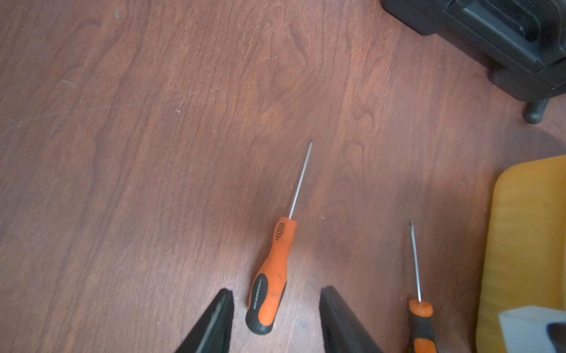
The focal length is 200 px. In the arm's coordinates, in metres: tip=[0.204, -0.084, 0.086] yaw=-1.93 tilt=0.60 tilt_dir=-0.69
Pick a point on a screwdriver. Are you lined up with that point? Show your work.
Screwdriver: pixel (270, 282)
Where the gripper would land if lowered vertically: (259, 252)
Error right in the picture ~ 0.006 m
Error up in the picture ~ -0.016 m
Picture right, in the arm's axes = (cos(yaw), sin(yaw)) = (cos(-1.93), sin(-1.93)) = (-0.352, -0.936)
Picture up, in the arm's axes = (-sin(yaw), cos(yaw)) = (0.936, -0.352)
Move = error right * picture right + error up * picture up = 0.006 * (-0.352, -0.936) + (-0.016) * (0.936, -0.352) = (-0.017, 0.000) m
Goal = tip + move = (0.204, -0.084) + (-0.017, 0.000) = (0.187, -0.084) m
Length of the move = sqrt((-0.017)**2 + 0.000**2) = 0.017 m
Lined up (within 0.02 m)? 0.017 < 0.02, so yes
